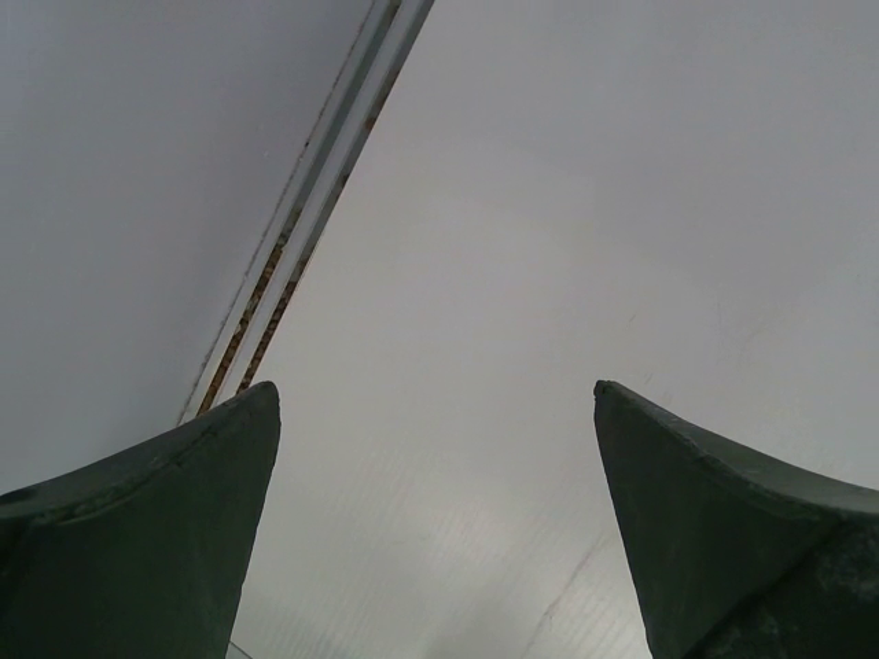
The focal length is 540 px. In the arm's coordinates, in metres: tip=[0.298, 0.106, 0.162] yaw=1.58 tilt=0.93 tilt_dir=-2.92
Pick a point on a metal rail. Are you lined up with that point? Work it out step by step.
Metal rail: pixel (323, 179)
Where the gripper would land if lowered straight down: (513, 370)
Offset right in the image ≈ -0.127 m
Offset up in the image ≈ 0.124 m
Image right, in the arm's axes = (cos(yaw), sin(yaw)) = (cos(1.58), sin(1.58)) = (-0.009, 1.000)
Image up, in the arm's axes = (-sin(yaw), cos(yaw)) = (-1.000, -0.009)
Move = offset right * image right + offset up * image up = -0.127 * (-0.009, 1.000) + 0.124 * (-1.000, -0.009) = (-0.123, -0.128) m
Target = tip + move = (0.298, 0.106) + (-0.123, -0.128) = (0.175, -0.022) m
Length of the move = sqrt((-0.123)^2 + (-0.128)^2) = 0.178 m
Lined up (within 0.02 m)? 0.178 >= 0.02, so no
